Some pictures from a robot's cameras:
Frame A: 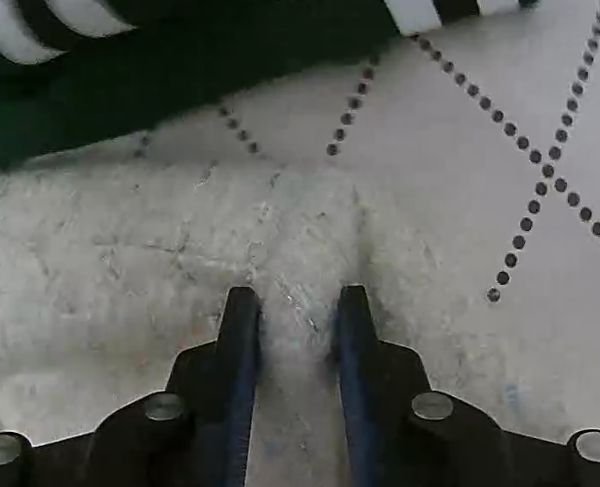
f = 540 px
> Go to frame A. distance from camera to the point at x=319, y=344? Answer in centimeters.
13.9
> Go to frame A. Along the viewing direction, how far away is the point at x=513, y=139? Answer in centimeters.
15.3
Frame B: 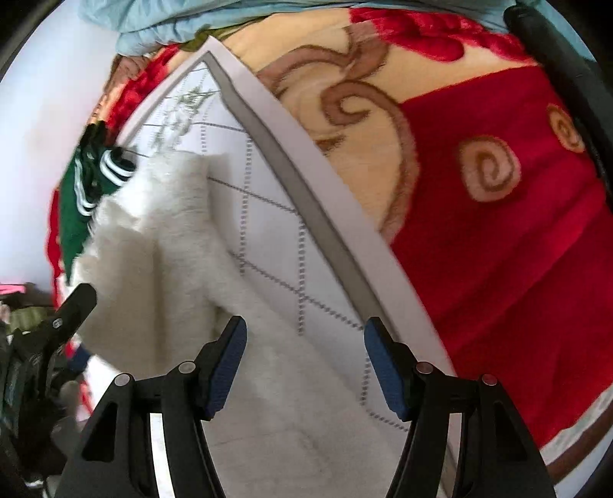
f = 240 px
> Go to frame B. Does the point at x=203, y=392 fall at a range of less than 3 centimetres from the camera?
no
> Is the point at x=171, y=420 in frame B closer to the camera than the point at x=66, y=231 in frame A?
yes
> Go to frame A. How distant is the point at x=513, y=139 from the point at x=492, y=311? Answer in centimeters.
5.2
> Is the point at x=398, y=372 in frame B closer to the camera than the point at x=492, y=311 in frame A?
yes
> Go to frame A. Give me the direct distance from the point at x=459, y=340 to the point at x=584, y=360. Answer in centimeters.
4.0
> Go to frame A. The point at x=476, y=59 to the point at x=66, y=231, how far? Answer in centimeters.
14.6
